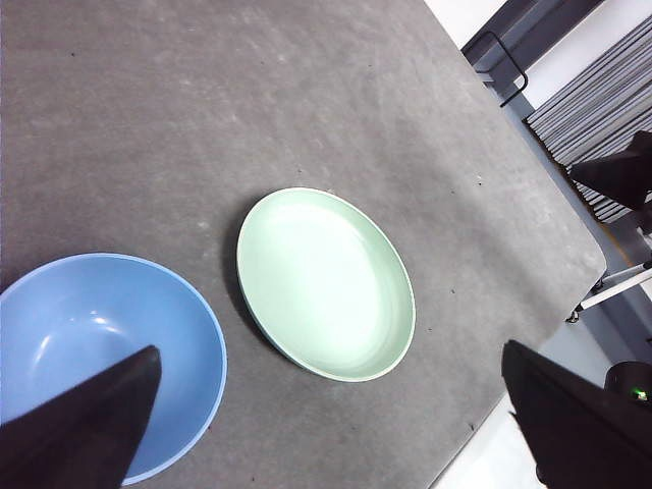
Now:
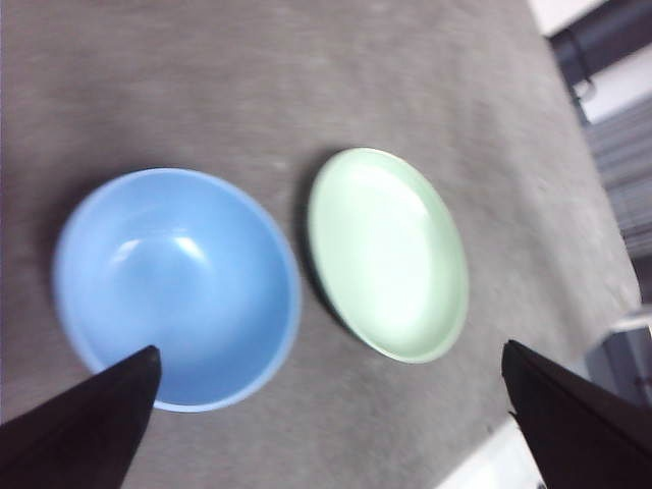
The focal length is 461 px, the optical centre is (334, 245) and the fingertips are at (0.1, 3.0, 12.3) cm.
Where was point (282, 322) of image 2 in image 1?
[216, 379]
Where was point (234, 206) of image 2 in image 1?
[150, 277]
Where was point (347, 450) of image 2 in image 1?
[320, 485]
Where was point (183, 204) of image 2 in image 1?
[97, 287]
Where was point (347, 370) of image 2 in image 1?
[307, 405]
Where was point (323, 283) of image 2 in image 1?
[263, 328]
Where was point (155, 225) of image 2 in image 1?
[71, 314]
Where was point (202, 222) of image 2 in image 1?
[119, 300]
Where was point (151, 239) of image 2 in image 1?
[69, 329]
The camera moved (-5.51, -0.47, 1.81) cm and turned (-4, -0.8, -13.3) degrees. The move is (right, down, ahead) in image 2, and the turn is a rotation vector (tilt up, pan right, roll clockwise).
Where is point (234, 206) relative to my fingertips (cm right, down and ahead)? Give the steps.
Match in image 1: (150, 277)
Lens distortion: small
With the camera's turn undone = (150, 277) rotated by (4, 0.8, 13.3) degrees = (159, 203)
Shift in x = 159 − 234 = -75 px
Pixels from centre = 159 − 334 = -175 px
Depth = (focal length × move right − pixels from centre × move ahead) / shift = (461 × (-5.51) − (-175) × 1.81) / (-75) = (-2540.11 − (-316.75)) / (-75) = -2223.36 / (-75) = 29.6 cm
Right of the camera = (x − centre x) × depth / focal length = (234 − 334) × 29.6 / 461 = -6.4 cm
Down from the camera = (y − centre y) × depth / focal length = (206 − 245) × 29.6 / 461 = -2.5 cm
From the fingertips = (right, down, depth) − fingertips = (-6.4, -2.5, 29.6) − (0.1, 3.0, 12.3) = (-6.5, -5.5, 17.3) cm
If I closed now, would that point be between the fingertips? no
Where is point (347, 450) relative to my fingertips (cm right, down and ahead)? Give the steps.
Match in image 1: (320, 485)
Lens distortion: small
With the camera's turn undone = (320, 485) rotated by (4, 0.8, 13.3) degrees = (277, 437)
Shift in x = 277 − 347 = -70 px
Pixels from centre = 277 − 334 = -57 px
Depth = (focal length × move right − pixels from centre × move ahead) / shift = (461 × (-5.51) − (-57) × 1.81) / (-70) = (-2540.11 − (-103.17)) / (-70) = -2436.94 / (-70) = 34.8 cm
Right of the camera = (x − centre x) × depth / focal length = (347 − 334) × 34.8 / 461 = 1.0 cm
Down from the camera = (y − centre y) × depth / focal length = (450 − 245) × 34.8 / 461 = 15.5 cm
From the fingertips = (right, down, depth) − fingertips = (1.0, 15.5, 34.8) − (0.1, 3.0, 12.3) = (0.9, 12.5, 22.5) cm
If I closed now, would that point be between the fingertips? no
